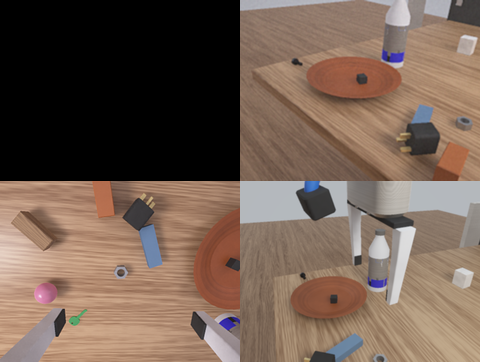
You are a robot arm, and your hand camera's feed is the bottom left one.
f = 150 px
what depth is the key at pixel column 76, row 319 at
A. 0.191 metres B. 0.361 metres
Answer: B
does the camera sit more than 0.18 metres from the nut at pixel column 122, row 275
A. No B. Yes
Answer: B
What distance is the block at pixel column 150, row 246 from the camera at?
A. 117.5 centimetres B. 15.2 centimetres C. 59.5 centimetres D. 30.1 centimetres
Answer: D
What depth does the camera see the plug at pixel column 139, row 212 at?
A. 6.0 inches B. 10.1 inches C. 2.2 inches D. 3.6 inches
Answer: B
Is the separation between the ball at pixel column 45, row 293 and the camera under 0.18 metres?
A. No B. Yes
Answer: A
